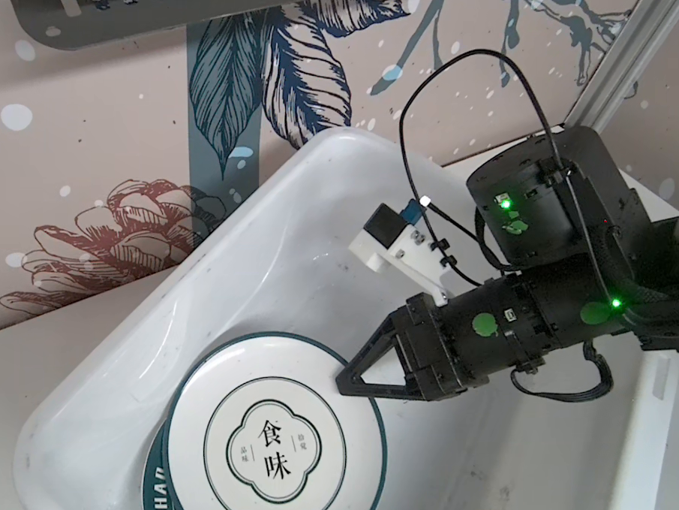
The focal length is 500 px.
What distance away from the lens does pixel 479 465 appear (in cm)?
48.7

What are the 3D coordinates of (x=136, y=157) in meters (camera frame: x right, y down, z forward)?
(-0.194, -0.088, 0.455)

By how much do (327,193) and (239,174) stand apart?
3.96 inches

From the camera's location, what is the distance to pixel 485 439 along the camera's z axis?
507 millimetres

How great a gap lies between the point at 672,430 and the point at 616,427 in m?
0.230

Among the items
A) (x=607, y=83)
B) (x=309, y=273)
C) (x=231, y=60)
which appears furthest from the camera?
(x=607, y=83)

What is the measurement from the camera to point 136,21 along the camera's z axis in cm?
22.7

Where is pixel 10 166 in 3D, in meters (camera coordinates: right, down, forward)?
(-0.277, -0.072, 0.377)

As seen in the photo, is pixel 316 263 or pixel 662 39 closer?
pixel 316 263

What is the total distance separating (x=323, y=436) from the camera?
0.440m

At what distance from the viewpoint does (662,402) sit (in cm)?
39.2

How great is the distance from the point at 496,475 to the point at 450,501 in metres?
0.050

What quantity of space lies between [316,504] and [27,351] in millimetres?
304

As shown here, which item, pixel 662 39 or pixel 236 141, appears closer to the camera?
pixel 236 141

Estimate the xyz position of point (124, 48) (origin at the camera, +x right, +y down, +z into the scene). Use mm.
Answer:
(-174, -157, 388)

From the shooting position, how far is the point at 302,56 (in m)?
0.516

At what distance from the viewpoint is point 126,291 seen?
51.6cm

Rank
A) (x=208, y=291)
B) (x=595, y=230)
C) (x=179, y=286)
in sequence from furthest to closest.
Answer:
1. (x=208, y=291)
2. (x=179, y=286)
3. (x=595, y=230)

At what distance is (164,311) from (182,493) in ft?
0.469

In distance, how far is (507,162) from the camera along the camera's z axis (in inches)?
14.21

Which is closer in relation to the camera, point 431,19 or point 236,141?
point 236,141

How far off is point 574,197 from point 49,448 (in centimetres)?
33.0

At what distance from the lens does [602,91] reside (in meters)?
0.882
